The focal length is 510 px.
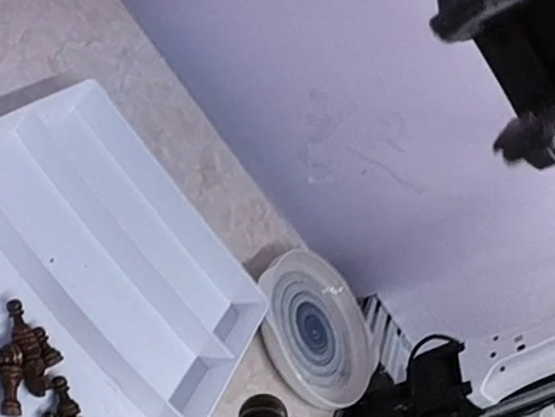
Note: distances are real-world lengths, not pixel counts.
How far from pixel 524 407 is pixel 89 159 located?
2.397 feet

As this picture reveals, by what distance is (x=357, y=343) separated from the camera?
1.974 ft

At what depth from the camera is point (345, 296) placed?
0.62 meters

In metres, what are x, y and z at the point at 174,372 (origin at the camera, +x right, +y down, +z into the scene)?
(-0.080, 0.130, 0.381)

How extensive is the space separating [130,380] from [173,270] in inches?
4.97

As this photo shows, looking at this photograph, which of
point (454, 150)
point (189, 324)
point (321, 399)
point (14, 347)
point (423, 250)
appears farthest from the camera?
point (423, 250)

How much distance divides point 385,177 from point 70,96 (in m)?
0.42

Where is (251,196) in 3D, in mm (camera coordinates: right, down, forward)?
(-31, -15, 608)

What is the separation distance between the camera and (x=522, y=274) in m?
0.65

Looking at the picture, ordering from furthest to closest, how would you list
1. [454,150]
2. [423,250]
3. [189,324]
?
1. [423,250]
2. [454,150]
3. [189,324]

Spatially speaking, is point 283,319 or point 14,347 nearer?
point 14,347

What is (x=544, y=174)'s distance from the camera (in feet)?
1.93

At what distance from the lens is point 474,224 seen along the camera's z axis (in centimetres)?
65.0

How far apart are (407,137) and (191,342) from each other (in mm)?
387

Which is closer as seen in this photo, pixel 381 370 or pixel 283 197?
pixel 381 370

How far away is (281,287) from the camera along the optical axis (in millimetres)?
546

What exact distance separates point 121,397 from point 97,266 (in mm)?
103

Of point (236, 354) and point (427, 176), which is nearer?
point (236, 354)

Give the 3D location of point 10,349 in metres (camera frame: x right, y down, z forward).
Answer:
(-0.165, 0.089, 0.275)

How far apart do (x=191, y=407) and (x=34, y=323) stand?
0.435 feet

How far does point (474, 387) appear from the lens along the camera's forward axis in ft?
1.45

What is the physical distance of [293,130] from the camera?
67.8 cm

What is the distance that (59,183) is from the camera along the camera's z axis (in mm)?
377
